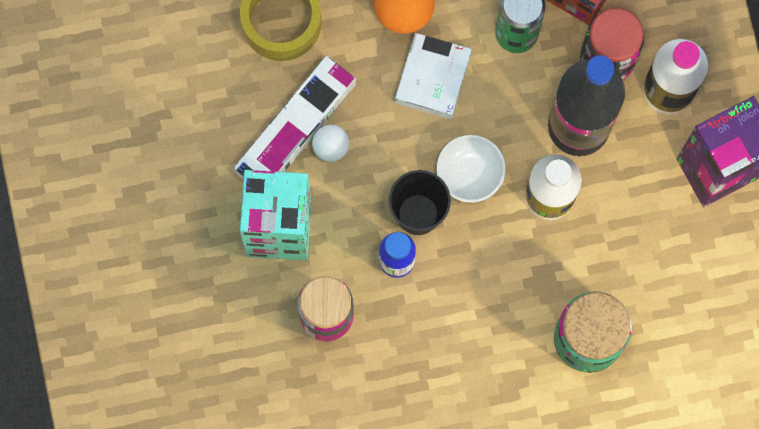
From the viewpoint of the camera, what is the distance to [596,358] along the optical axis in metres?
3.053

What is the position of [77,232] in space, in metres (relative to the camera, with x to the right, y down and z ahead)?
(-0.363, 0.022, 3.191)

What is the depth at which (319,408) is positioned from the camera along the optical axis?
10.352 ft

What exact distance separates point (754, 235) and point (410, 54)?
46.8 centimetres

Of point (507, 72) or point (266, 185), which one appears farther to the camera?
point (507, 72)

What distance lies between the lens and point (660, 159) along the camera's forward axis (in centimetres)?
321.0

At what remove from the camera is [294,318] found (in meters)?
3.174

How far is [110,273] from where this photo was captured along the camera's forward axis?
3183mm

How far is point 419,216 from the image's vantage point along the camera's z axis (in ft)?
10.474

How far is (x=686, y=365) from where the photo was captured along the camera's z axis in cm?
316.6

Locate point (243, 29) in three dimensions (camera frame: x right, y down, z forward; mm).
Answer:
(-163, -222, 3190)

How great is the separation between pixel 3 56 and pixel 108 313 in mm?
343

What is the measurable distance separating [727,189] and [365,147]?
0.437 metres

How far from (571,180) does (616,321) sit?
171 mm

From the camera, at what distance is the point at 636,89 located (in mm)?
3225
